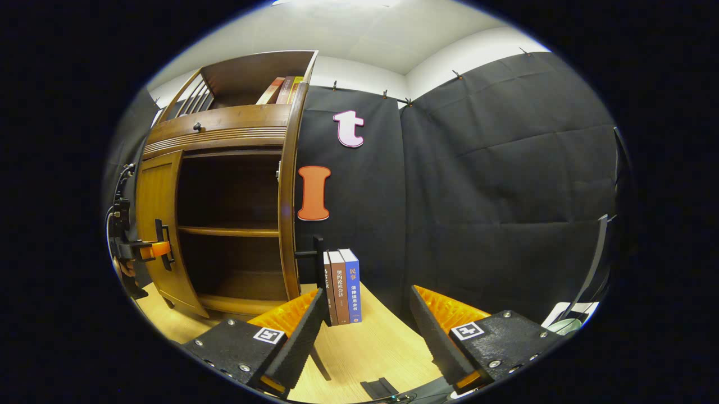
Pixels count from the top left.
Prompt: depth check: point [350, 158] vs point [261, 109], which is farther
Response: When point [350, 158] and point [261, 109] are compared by camera distance, the farther is point [350, 158].

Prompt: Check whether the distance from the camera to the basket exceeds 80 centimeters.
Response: I don't see the basket anywhere in the frame.

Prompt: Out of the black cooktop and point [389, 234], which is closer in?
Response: This image doesn't seem to have a black cooktop in it.

Prompt: Any open cabinet in view?
Response: yes

